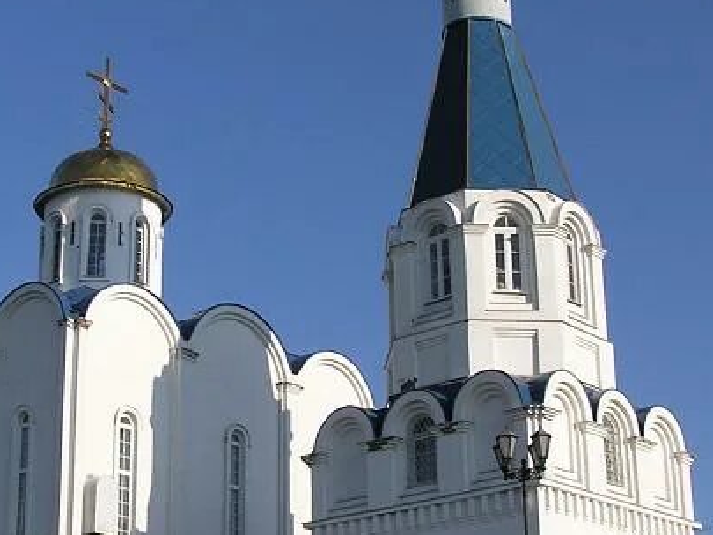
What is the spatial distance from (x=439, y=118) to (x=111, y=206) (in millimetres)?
6536

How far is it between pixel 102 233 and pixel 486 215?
7.88 metres

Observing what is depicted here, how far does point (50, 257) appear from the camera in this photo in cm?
2992

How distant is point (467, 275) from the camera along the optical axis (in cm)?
2465

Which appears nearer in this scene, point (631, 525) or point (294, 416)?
point (631, 525)

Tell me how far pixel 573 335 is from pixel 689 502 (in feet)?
9.65

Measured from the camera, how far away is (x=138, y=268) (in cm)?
2981

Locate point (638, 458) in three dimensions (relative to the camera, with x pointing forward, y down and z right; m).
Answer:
(24.28, 2.67, 3.92)

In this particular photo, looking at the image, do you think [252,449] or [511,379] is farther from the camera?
[252,449]

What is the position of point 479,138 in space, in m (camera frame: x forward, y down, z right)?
(25.93, -1.94, 1.84)

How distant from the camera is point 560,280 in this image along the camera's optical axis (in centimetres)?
2479

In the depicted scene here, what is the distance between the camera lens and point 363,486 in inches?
958

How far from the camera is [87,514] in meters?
25.1

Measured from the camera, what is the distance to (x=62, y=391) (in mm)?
25620

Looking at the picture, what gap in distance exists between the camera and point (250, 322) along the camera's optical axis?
2905 centimetres

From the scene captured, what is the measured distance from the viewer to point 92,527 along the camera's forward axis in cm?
2499

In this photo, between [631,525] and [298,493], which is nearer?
[631,525]

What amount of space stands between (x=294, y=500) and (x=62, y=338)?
5.08m

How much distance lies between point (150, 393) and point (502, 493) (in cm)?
682

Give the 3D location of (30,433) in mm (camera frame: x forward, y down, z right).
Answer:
(26069, 2536, -4959)

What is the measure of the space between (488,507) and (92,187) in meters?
10.6
